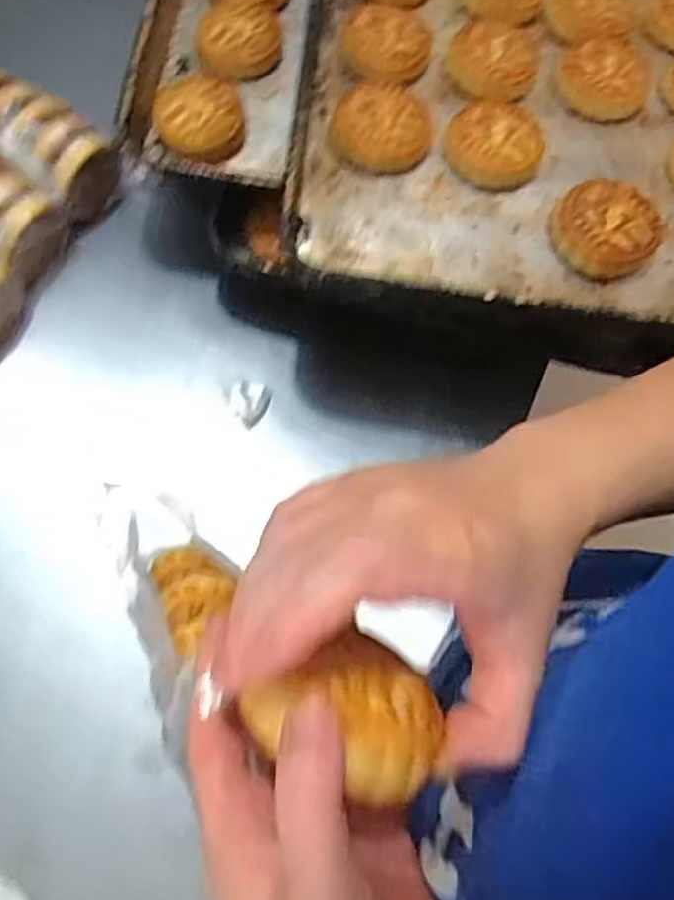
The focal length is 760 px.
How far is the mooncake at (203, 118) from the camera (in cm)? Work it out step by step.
Endpoints: (151, 117), (245, 117)
Actual size ≈ 7.8 cm
Size in the image = 245 - 151 = 94 px
Distance from the camera = focal length · actual size / size in the image = 760 · 7.8 / 94 = 63.1 cm
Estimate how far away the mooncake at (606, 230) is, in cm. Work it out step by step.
Endpoints: (547, 230), (663, 230)
Actual size ≈ 8.7 cm
Size in the image = 663 - 547 = 116 px
Distance from the camera = focal length · actual size / size in the image = 760 · 8.7 / 116 = 57.0 cm
